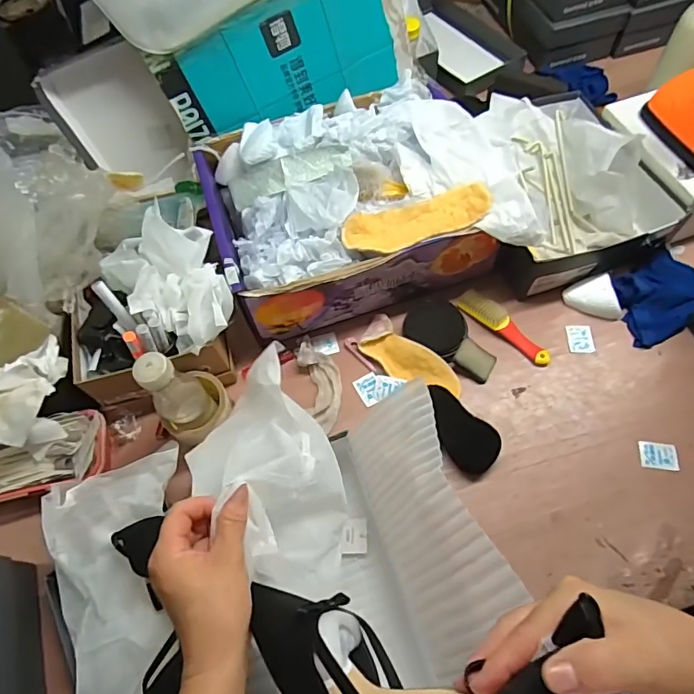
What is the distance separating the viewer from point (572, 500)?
63.0 centimetres

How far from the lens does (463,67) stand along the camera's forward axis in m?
1.084

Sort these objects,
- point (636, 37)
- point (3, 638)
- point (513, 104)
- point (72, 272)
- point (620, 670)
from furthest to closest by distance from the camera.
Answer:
1. point (636, 37)
2. point (513, 104)
3. point (72, 272)
4. point (3, 638)
5. point (620, 670)

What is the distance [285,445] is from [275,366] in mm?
130

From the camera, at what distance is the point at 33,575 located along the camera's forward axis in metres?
0.622

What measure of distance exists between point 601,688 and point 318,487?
258mm

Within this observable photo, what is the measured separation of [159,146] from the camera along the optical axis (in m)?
0.813

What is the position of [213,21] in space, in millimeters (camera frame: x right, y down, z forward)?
(-176, -430, 660)

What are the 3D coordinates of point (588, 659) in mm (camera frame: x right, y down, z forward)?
(124, 160, 256)

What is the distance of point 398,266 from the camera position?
68.4 cm

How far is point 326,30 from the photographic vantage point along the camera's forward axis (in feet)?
2.340

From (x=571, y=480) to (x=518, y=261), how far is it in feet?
1.002

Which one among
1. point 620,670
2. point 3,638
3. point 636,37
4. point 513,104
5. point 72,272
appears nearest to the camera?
point 620,670

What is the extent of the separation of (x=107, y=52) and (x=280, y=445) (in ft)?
2.092

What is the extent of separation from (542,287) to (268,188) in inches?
16.93

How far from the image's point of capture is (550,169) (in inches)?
32.83

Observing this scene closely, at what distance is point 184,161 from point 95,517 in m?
0.526

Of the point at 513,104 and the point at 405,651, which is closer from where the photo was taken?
the point at 405,651

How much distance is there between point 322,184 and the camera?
2.274ft

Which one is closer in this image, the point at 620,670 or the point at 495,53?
the point at 620,670

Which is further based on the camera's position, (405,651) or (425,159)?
(425,159)

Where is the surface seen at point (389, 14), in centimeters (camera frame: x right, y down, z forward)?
(6.2, -48.2, 72.5)

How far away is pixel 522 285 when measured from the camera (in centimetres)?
76.0
